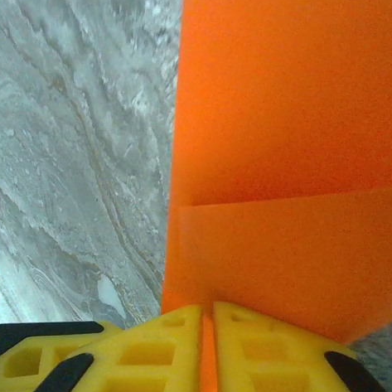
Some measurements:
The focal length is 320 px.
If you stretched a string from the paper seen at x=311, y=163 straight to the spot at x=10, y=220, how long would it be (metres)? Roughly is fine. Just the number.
0.22

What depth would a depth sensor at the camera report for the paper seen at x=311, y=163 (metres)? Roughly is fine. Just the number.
0.07

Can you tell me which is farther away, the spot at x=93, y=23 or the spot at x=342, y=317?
spot at x=93, y=23

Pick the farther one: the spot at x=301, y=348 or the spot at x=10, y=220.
spot at x=10, y=220

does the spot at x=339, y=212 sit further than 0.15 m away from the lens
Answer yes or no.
no

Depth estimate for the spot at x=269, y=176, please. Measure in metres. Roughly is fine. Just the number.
0.07

